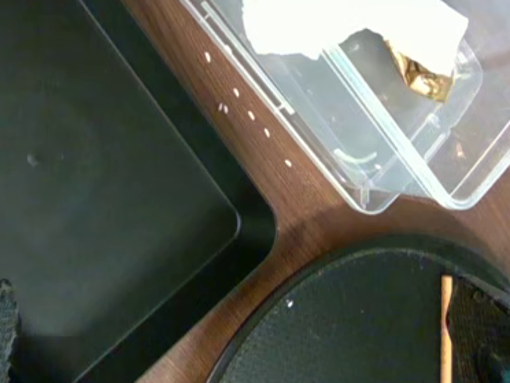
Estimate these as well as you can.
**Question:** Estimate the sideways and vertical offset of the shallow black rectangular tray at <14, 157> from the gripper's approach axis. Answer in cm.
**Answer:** left 13.6 centimetres and down 5.4 centimetres

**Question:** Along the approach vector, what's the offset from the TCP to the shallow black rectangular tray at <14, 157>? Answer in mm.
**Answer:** approx. 169 millimetres

